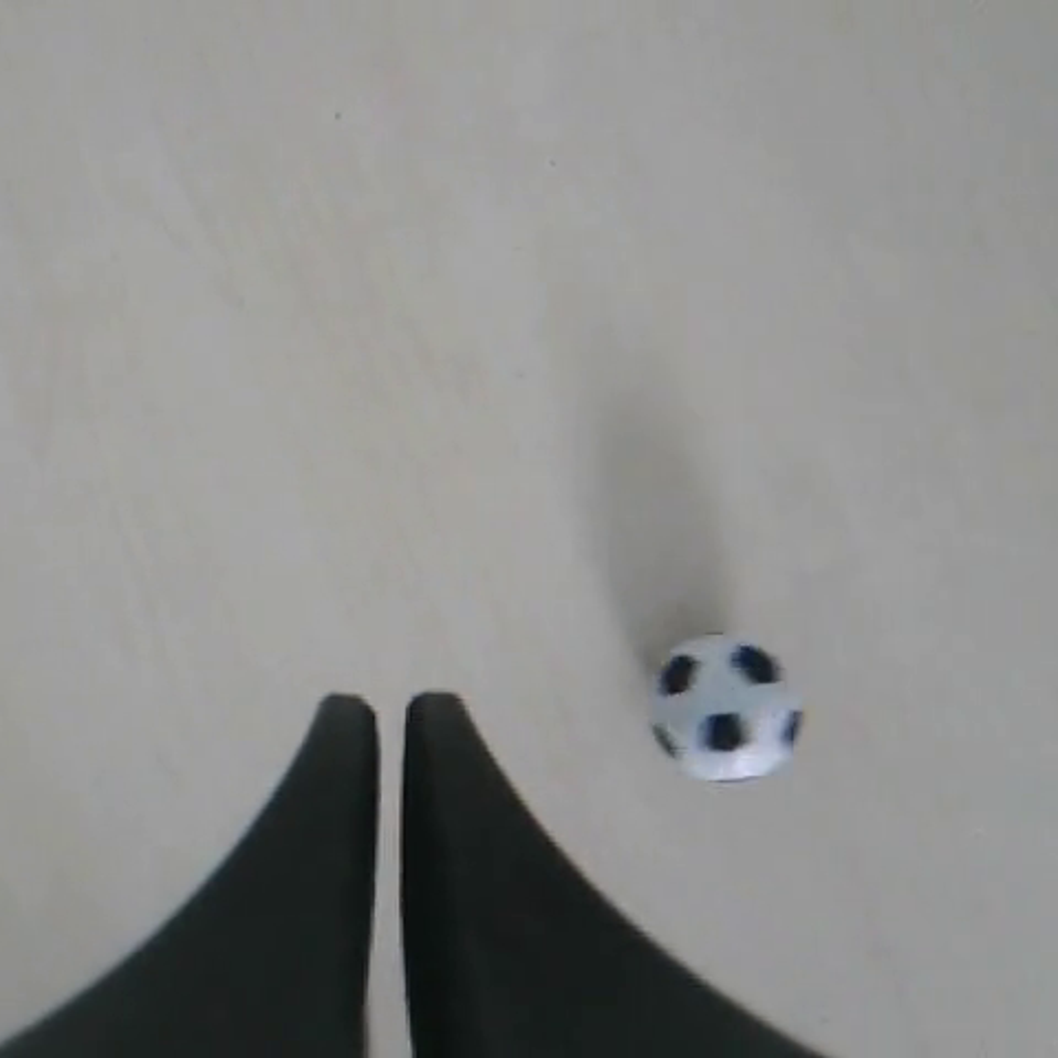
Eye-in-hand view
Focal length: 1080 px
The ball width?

Best guess: 3.7 cm.

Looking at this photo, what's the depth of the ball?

I'd estimate 26.7 cm.

